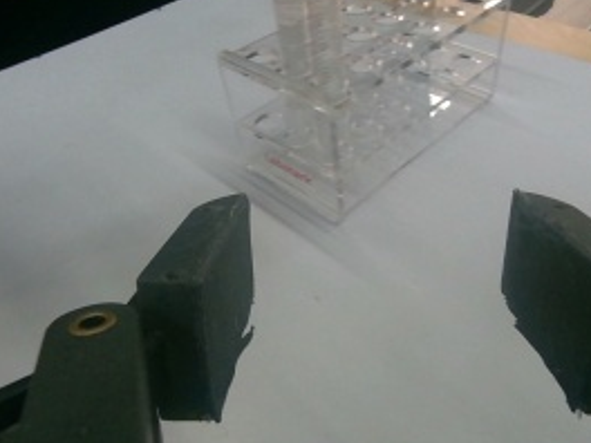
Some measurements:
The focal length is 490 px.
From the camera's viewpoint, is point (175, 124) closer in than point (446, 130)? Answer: no
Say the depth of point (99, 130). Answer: 35.2 centimetres
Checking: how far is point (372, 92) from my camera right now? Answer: 23.6 centimetres
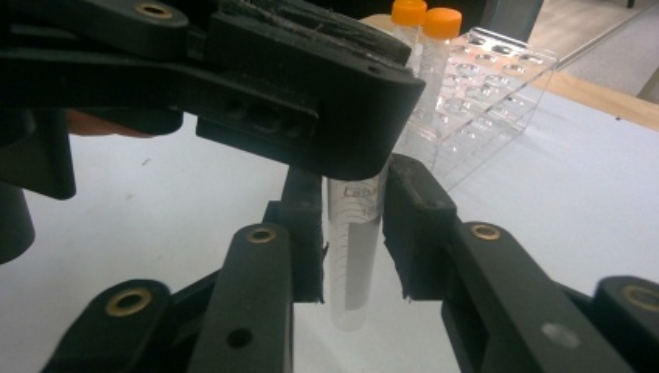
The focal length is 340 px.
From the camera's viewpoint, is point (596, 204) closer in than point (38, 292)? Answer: no
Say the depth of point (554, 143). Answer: 29.9 centimetres
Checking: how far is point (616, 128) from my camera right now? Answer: 31.2 centimetres
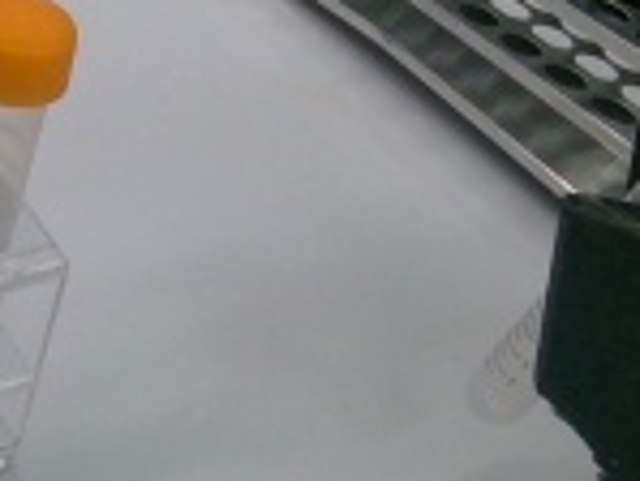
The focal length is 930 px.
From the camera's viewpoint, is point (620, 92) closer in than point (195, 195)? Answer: no
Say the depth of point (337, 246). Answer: 33.6 centimetres
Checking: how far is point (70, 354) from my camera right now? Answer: 25.5 centimetres
